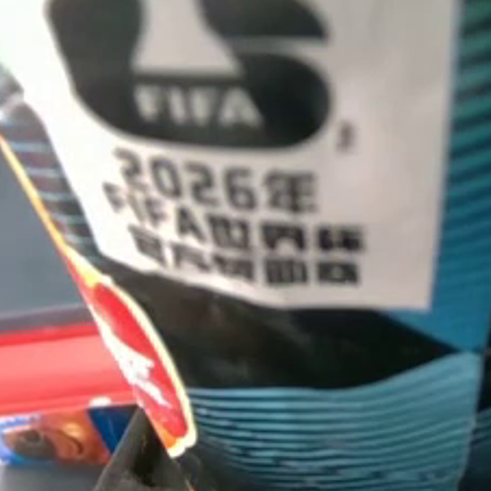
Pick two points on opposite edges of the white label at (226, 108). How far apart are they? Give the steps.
True size ≈ 2.3 cm
Opposite edges: (35, 108), (448, 108)
Size in the image = 448 - 35 = 413 px
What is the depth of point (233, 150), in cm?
3.8
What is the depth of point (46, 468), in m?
0.686
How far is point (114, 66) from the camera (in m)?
0.036
